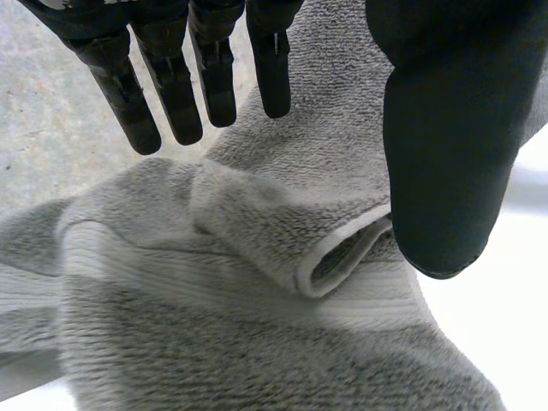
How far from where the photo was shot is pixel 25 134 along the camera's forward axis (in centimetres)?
55.9

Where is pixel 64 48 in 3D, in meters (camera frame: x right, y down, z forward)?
(-0.353, -0.269, 0.560)

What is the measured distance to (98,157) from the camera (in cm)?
61.6

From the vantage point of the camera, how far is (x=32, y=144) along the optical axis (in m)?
0.57

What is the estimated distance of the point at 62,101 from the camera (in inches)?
22.56

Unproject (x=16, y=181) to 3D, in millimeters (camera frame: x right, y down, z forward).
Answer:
(-439, -45, 567)

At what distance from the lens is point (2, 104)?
0.54 metres

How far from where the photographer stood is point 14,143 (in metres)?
0.56

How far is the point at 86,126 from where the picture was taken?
59.8 cm

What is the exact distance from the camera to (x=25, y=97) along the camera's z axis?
1.801 feet

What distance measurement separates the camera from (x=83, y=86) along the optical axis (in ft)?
1.91
